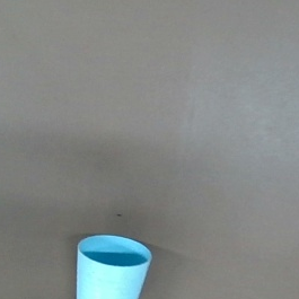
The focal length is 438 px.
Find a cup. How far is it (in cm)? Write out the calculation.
Location: (110, 285)
Edges: (76, 282), (142, 286)
Size in pixels = sqrt((142 - 76)**2 + (286 - 282)**2) = 66 px
Actual size ~ 6.6 cm
Depth = focal length * actual size / size in pixels = 438 * 6.6 / 66 = 43.8 cm
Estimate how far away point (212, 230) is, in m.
0.481
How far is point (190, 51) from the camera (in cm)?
45.7
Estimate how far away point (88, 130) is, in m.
0.469
